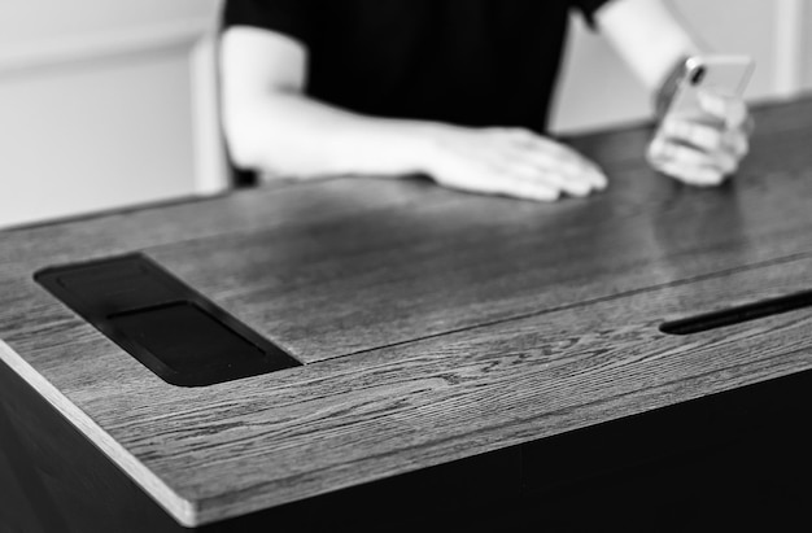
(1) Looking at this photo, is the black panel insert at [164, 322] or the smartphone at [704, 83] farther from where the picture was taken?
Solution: smartphone
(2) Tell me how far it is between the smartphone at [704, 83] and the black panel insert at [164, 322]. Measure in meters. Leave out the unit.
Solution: 0.65
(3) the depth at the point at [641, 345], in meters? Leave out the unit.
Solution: 1.70
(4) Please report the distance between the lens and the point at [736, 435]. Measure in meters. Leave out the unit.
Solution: 1.65
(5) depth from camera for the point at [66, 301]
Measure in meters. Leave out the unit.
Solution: 1.81
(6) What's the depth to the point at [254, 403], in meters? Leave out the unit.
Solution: 1.62
